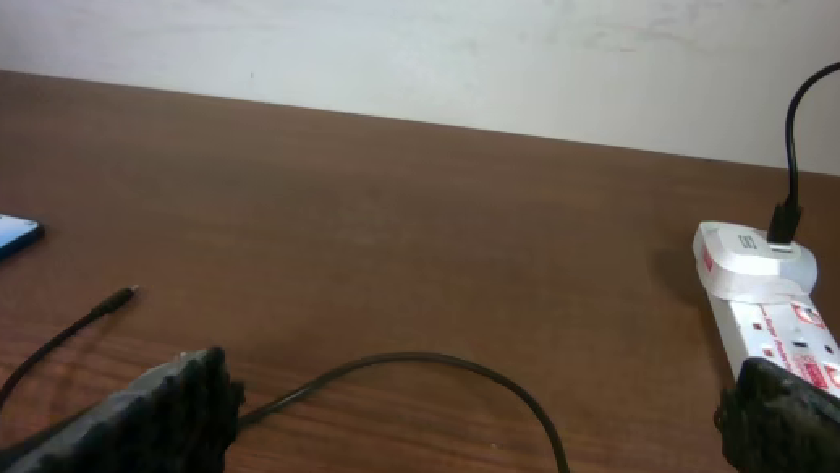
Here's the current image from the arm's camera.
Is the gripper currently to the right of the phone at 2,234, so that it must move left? yes
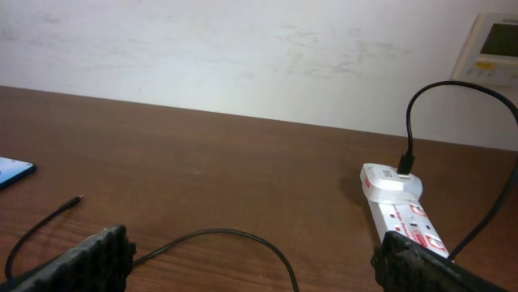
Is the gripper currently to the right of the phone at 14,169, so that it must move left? yes
